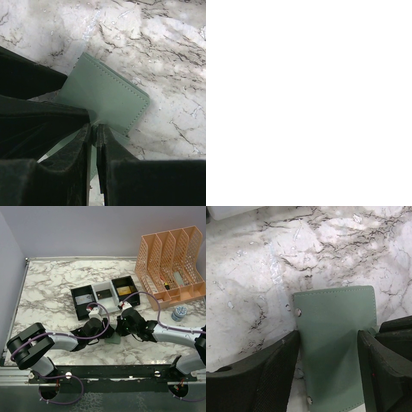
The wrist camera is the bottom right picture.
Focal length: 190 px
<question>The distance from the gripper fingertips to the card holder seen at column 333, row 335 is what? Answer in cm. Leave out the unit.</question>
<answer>0.7</answer>
